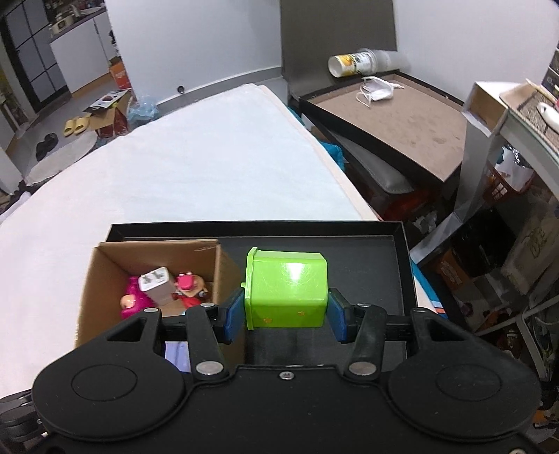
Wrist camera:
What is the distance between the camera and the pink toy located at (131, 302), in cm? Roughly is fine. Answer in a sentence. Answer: The pink toy located at (131, 302) has a depth from the camera of 24 cm.
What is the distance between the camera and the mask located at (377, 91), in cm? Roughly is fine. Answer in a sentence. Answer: The mask located at (377, 91) has a depth from the camera of 52 cm.
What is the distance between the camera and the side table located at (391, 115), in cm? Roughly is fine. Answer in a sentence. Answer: The side table located at (391, 115) has a depth from the camera of 50 cm.
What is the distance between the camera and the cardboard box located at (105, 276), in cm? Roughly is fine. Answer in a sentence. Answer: The cardboard box located at (105, 276) has a depth from the camera of 23 cm.
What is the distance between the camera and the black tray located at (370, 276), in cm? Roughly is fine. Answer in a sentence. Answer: The black tray located at (370, 276) has a depth from the camera of 29 cm.
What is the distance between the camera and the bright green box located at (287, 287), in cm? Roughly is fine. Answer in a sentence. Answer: The bright green box located at (287, 287) has a depth from the camera of 13 cm.
